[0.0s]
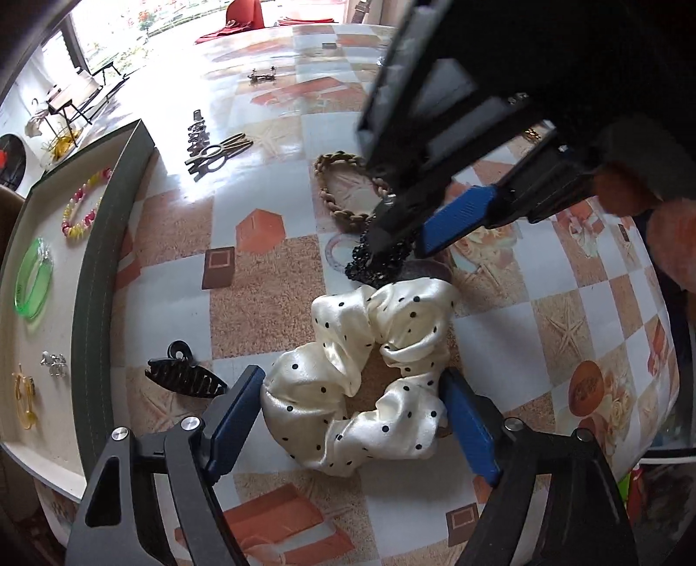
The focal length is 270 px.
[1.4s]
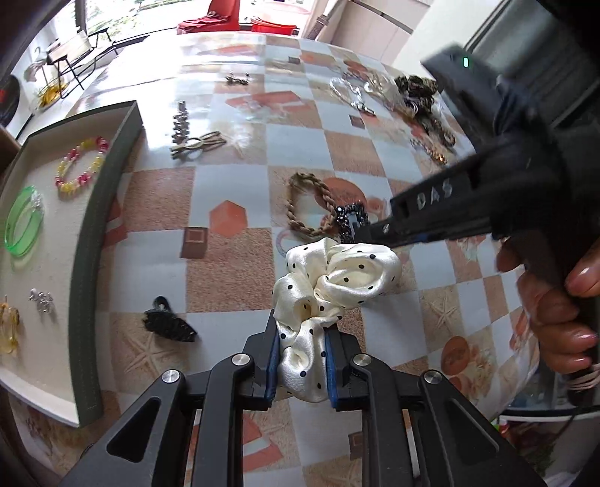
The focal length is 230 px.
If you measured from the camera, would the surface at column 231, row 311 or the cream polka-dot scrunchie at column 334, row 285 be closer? the cream polka-dot scrunchie at column 334, row 285
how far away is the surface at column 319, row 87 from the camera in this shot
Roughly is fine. roughly 274 millimetres
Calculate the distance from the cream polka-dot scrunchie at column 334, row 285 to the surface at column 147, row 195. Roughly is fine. roughly 171 millimetres
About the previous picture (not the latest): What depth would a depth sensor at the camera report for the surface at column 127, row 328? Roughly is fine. roughly 124 millimetres
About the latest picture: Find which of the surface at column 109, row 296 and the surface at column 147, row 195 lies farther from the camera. the surface at column 147, row 195
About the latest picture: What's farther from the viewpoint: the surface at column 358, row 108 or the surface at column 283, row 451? the surface at column 358, row 108
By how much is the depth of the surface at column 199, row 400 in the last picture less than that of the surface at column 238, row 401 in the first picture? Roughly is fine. 22 millimetres
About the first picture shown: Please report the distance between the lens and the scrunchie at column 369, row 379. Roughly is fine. roughly 130 millimetres
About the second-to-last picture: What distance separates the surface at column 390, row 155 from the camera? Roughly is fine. roughly 73 millimetres
